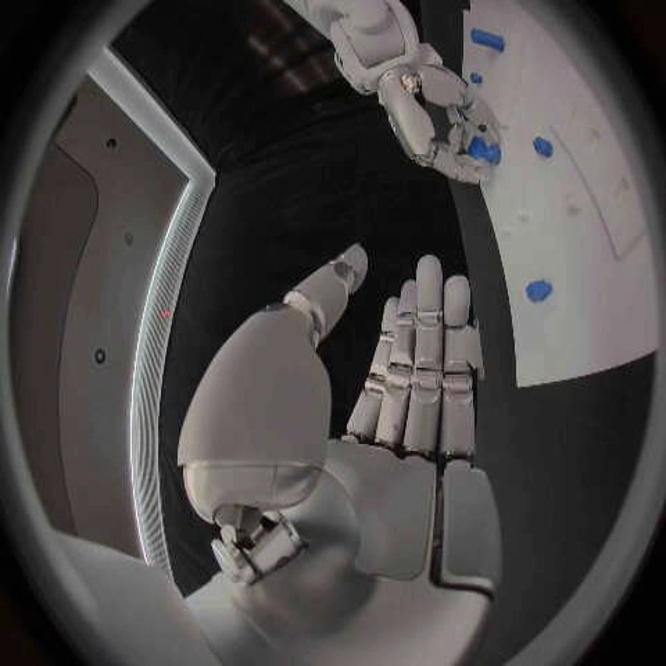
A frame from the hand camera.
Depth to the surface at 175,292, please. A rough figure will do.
1.04 meters
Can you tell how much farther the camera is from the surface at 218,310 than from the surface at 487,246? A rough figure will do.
0.68 meters
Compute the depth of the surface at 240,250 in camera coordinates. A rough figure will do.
1.00 meters
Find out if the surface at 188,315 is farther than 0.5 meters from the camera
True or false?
true
